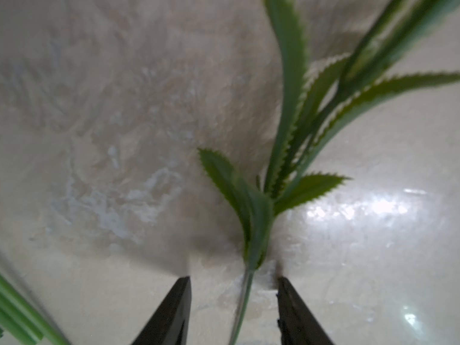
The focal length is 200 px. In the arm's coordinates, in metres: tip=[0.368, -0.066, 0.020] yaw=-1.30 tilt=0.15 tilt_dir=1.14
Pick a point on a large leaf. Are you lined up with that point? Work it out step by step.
Large leaf: at (314, 184)
Going straight down, the gripper lands at: (231, 279)
Offset right in the image ≈ 0.032 m
Offset up in the image ≈ 0.050 m
Image right, in the arm's axes = (cos(yaw), sin(yaw)) = (cos(-1.30), sin(-1.30)) = (0.267, -0.964)
Image up, in the arm's axes = (-sin(yaw), cos(yaw)) = (0.964, 0.267)
Move = offset right × image right + offset up × image up = 0.032 × (0.267, -0.964) + 0.050 × (0.964, 0.267) = (0.057, -0.017) m
New position = tip + move = (0.368, -0.066) + (0.057, -0.017) = (0.425, -0.083) m
Distance to move = √(0.057² + (-0.017)²) = 0.059 m
Lined up (within 0.02 m)? 0.059 ≥ 0.02, so no
